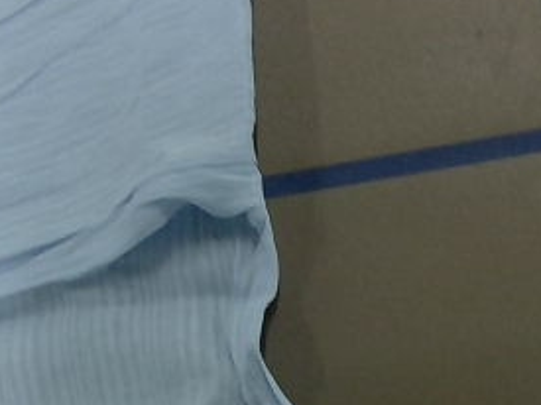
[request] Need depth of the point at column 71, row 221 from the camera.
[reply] 38 cm
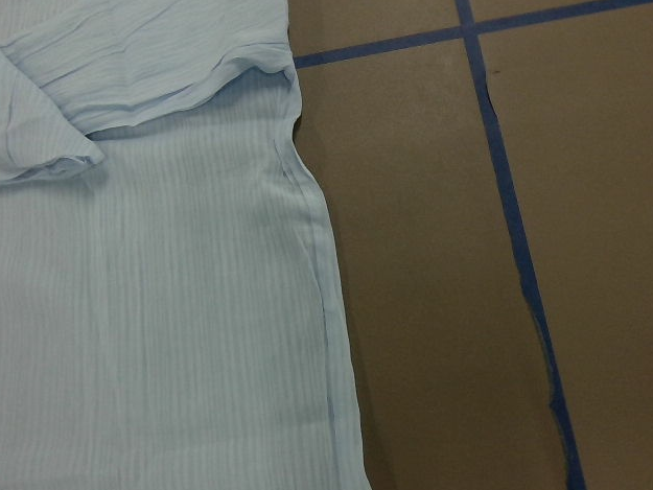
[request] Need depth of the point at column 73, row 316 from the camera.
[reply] 32 cm
